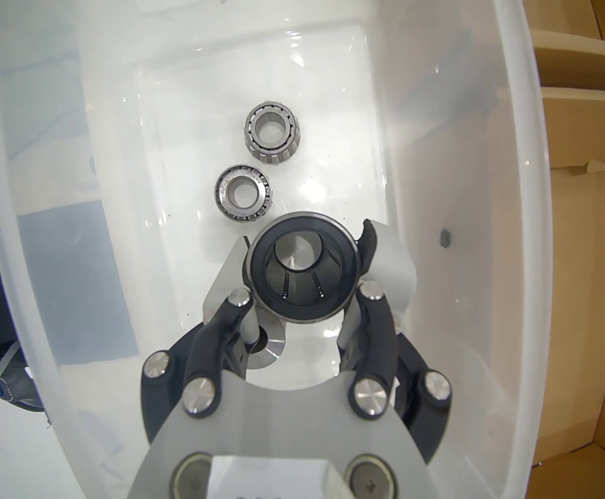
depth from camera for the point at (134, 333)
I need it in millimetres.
181
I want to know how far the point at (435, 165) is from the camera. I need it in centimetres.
11.5
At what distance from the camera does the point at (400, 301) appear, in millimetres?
92
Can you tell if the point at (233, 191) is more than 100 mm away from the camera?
Yes.
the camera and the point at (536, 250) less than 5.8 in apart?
Yes.
